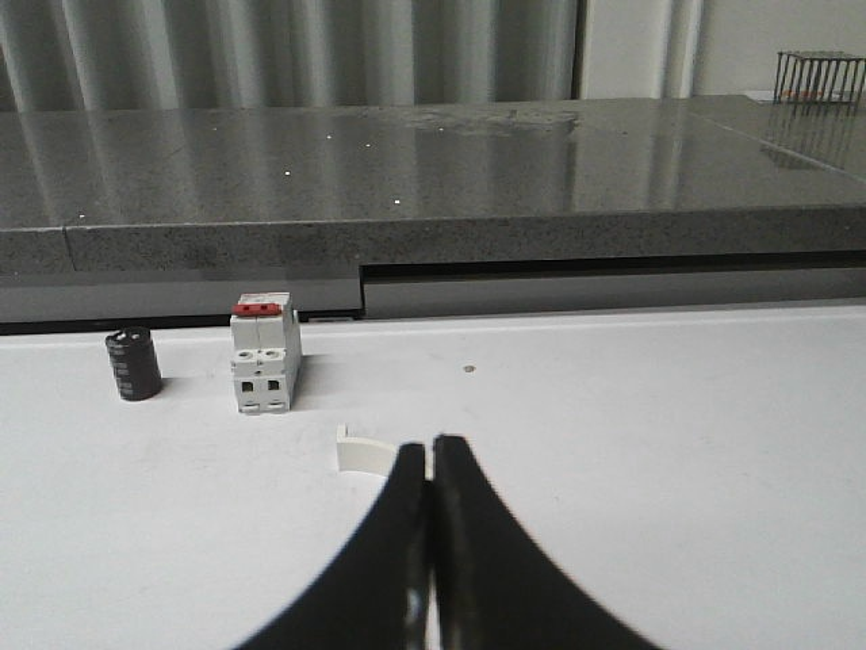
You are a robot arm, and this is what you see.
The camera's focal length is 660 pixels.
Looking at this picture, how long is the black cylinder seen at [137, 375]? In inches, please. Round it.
2 inches.
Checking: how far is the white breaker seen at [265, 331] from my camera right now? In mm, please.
458 millimetres.
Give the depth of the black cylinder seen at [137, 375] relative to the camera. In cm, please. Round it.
47 centimetres.
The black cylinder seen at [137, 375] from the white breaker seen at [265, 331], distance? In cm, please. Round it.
10 centimetres.
